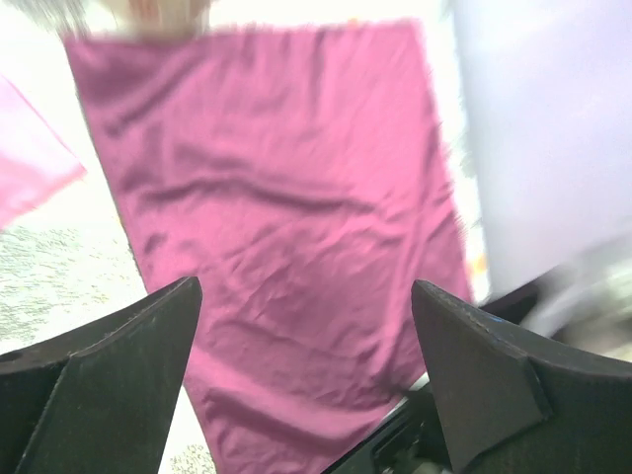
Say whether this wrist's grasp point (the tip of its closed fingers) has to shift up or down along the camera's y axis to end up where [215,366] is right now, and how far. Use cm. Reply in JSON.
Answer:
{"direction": "down", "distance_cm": 9.9}

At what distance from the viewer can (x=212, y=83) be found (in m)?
0.356

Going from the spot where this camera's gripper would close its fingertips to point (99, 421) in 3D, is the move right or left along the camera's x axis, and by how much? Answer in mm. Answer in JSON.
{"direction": "left", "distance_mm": 42}

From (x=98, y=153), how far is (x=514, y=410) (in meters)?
0.318

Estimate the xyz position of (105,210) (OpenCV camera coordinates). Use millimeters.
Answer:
(-159, -23, 301)

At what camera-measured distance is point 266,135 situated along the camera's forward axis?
39.2 cm

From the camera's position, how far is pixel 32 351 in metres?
0.078

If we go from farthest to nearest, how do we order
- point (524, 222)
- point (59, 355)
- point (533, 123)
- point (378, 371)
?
point (524, 222), point (533, 123), point (378, 371), point (59, 355)

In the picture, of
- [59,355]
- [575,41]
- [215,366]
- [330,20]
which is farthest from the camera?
[575,41]

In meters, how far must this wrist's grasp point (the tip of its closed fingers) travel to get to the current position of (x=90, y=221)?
0.223

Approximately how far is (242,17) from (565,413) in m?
0.414

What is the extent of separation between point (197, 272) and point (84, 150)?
132mm

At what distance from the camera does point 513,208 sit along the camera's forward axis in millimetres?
647

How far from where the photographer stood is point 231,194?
368 mm

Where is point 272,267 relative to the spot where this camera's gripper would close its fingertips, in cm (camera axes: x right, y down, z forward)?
(-3.6, 0.9, 24.6)

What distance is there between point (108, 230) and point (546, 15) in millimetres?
637

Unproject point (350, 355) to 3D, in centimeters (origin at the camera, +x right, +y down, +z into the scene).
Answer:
(5.0, 13.8, 46.2)

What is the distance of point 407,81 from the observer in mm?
533

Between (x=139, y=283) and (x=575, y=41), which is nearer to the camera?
(x=139, y=283)

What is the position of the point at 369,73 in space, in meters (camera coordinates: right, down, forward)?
(0.078, -0.210, 0.486)

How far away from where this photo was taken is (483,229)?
66.0 centimetres

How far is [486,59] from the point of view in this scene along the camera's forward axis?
24.38 inches

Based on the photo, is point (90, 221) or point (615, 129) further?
point (615, 129)

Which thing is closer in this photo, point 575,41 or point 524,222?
point 575,41

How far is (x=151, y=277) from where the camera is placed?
12.67 inches

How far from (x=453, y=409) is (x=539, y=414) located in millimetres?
43

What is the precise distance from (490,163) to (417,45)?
9.40 inches
